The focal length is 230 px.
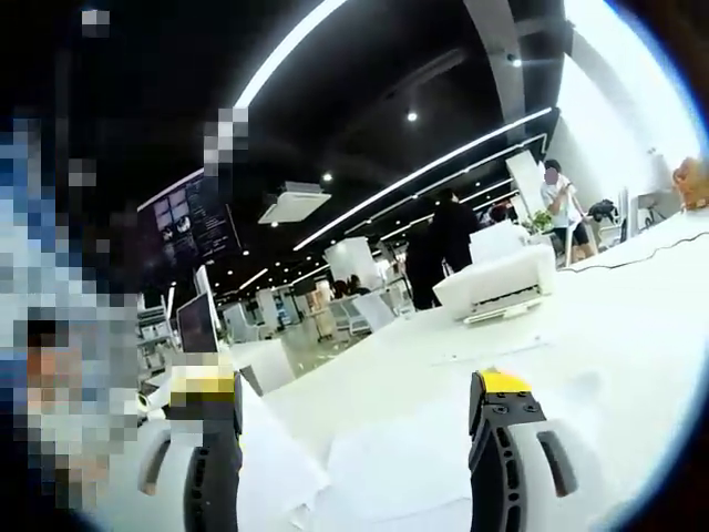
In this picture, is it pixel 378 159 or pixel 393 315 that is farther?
pixel 378 159

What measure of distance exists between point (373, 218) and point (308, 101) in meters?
3.348

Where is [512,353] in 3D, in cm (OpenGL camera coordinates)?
(31.3, -16.8, -36.7)

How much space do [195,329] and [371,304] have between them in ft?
4.506

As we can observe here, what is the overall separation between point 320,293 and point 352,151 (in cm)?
280.9

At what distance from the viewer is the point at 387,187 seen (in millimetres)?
4391

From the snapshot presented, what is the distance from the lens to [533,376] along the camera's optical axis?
0.260m

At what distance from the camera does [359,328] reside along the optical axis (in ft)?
10.472

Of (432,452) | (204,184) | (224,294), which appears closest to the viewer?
(432,452)

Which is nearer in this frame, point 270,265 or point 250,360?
point 250,360

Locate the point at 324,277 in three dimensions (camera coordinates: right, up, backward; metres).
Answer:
(-0.636, -0.177, -4.722)

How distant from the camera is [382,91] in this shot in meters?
2.059

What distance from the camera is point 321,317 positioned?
4727 millimetres

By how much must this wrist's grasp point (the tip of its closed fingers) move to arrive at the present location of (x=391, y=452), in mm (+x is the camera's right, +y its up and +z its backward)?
(38, -196, -116)

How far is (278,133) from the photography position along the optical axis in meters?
2.222

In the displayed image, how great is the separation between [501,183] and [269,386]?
20.016 ft

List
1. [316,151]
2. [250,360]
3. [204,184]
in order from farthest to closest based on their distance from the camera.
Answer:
[316,151], [250,360], [204,184]

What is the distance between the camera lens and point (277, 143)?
7.786 ft

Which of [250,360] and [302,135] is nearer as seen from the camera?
[250,360]

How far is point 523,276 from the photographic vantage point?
1.946 ft

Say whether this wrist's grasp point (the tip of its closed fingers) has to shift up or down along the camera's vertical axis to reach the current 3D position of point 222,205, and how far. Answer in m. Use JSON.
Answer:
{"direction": "up", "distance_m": 0.289}

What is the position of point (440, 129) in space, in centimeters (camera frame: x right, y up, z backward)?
(130.6, 214.9, -295.3)

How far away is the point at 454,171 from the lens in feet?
15.277

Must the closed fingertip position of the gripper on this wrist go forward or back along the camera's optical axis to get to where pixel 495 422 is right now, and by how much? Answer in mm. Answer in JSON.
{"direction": "back", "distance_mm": 79}

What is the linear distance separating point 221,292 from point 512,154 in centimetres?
738.4

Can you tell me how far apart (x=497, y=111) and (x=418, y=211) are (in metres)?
2.939

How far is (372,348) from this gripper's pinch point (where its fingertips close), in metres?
0.744
